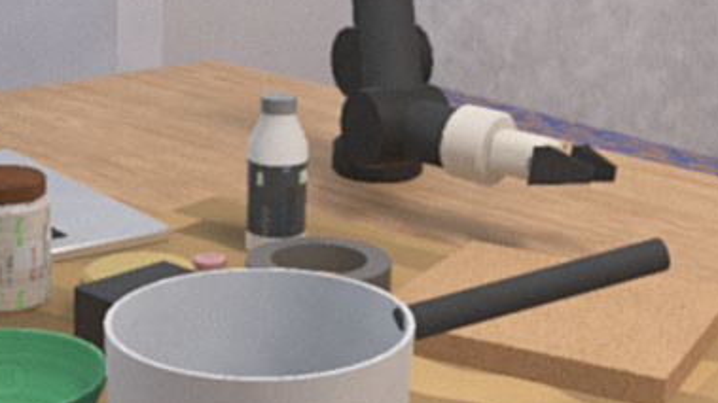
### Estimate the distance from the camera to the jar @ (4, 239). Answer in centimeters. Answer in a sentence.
The jar @ (4, 239) sits about 103.8 cm away.

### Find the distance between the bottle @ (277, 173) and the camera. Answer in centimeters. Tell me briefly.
About 118.7 cm.

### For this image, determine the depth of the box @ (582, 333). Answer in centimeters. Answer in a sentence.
The camera is 99.3 cm from the box @ (582, 333).

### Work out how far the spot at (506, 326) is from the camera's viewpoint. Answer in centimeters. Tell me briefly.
Maybe 100.3 cm.

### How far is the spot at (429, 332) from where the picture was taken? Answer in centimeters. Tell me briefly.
Approximately 82.8 cm.

